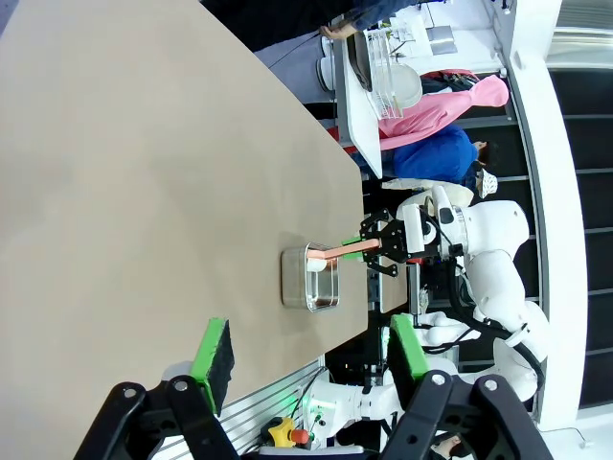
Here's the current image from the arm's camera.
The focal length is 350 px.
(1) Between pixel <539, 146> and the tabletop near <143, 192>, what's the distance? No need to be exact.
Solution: Roughly 5.0 meters in a straight line.
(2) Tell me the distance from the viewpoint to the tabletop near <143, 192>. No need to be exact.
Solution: The depth is 0.3 meters.
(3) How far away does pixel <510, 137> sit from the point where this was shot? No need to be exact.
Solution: About 4.3 meters from the camera.
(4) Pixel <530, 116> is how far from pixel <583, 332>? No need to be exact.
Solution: Approximately 3.0 meters.
